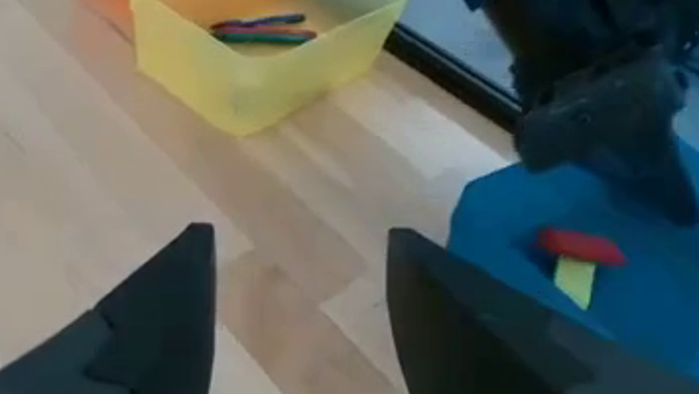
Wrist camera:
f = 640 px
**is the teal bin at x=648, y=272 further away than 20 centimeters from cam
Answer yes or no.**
yes

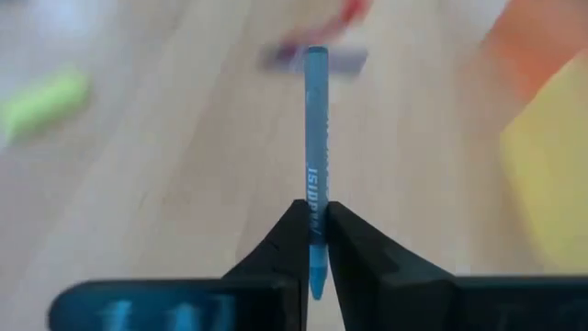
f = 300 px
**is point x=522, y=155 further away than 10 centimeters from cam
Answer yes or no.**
yes

